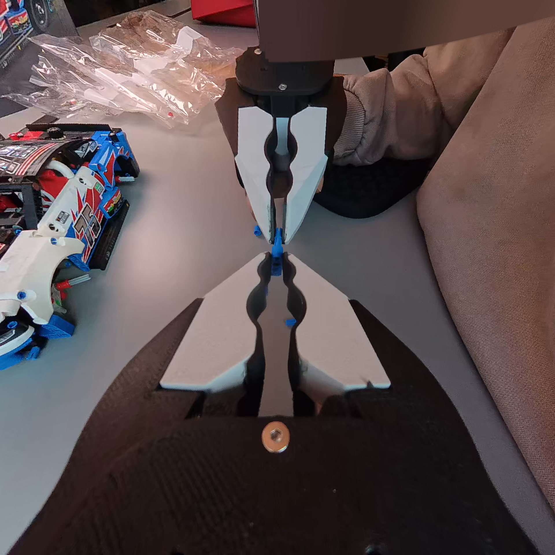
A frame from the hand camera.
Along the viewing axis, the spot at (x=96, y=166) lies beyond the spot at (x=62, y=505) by 19 cm.
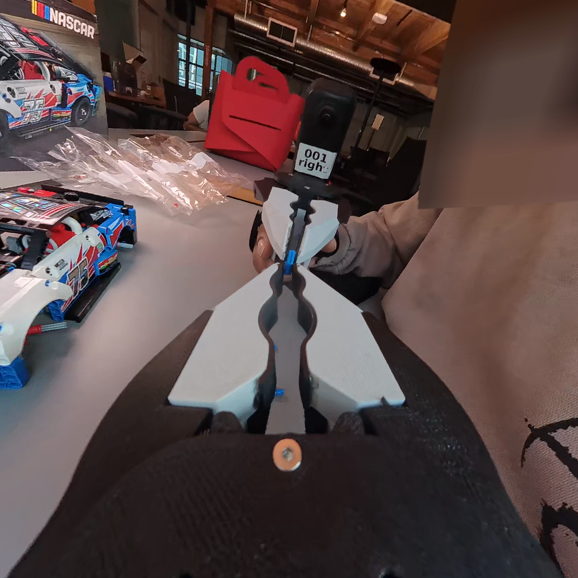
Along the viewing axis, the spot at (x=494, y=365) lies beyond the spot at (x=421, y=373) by 12 cm.
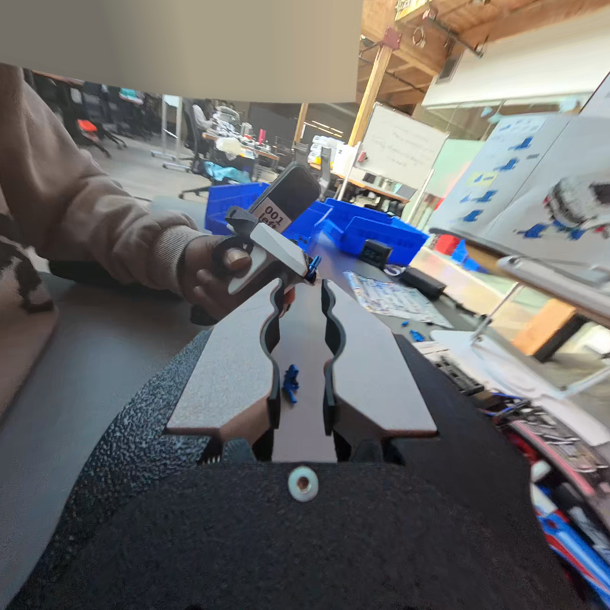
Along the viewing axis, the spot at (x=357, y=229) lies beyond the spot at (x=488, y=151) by 32 cm.
